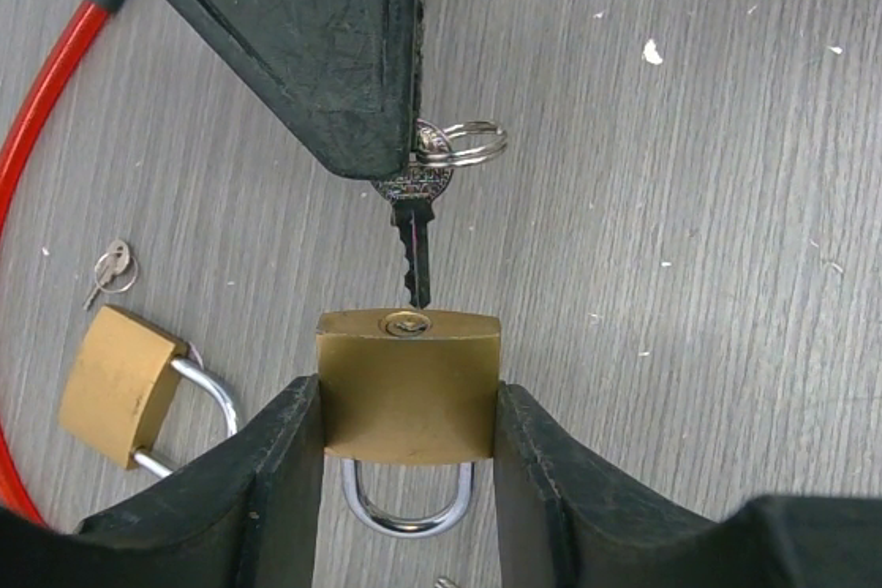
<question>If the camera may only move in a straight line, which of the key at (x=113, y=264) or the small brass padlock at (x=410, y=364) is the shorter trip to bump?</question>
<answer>The small brass padlock</answer>
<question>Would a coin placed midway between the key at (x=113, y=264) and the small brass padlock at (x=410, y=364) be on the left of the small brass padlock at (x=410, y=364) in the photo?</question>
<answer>Yes</answer>
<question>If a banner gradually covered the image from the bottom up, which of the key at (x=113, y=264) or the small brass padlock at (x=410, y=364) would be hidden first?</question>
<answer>The small brass padlock</answer>
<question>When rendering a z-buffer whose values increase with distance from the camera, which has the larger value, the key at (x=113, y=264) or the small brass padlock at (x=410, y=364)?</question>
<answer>The key</answer>
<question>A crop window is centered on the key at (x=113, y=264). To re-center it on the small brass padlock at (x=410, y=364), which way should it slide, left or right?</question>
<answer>Right</answer>
